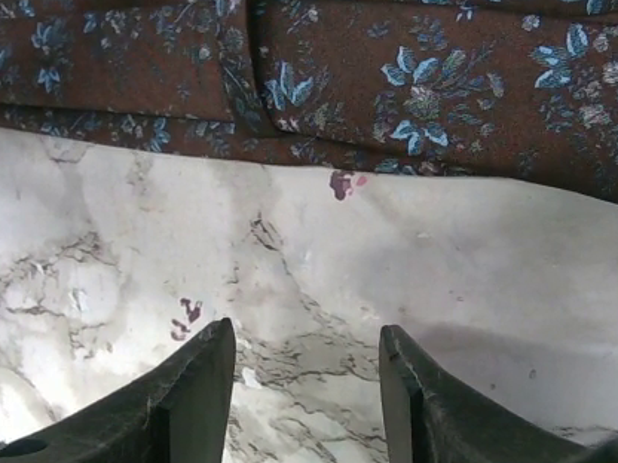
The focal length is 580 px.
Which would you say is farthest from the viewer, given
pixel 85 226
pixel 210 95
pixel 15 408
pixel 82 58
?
pixel 15 408

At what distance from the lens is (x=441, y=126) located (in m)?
0.14

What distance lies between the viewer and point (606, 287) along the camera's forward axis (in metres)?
0.13

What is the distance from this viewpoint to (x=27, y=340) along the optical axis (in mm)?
278

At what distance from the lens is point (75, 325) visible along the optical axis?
25.4 cm

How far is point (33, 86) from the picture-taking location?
226mm

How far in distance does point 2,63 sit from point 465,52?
0.19 m

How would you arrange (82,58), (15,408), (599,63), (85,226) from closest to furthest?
(599,63)
(82,58)
(85,226)
(15,408)

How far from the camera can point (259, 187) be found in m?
0.19

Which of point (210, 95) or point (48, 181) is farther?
point (48, 181)

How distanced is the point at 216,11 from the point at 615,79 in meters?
0.11

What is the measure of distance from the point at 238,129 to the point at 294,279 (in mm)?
49

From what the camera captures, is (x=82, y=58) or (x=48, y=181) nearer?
(x=82, y=58)

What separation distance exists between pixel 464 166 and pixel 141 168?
124 mm

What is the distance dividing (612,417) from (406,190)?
7.6 cm

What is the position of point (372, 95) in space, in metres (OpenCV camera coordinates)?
(0.016, -0.033, 0.144)

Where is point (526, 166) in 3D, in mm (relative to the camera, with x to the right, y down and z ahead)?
(49, -15, 131)

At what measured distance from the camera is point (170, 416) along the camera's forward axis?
9.1cm

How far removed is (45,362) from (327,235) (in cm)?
17.2

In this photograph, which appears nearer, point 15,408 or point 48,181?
point 48,181

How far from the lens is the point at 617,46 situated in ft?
0.38

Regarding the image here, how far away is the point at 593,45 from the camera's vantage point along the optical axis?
11.9 cm

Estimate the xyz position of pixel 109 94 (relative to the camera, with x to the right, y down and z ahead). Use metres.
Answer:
(-0.069, -0.047, 0.205)
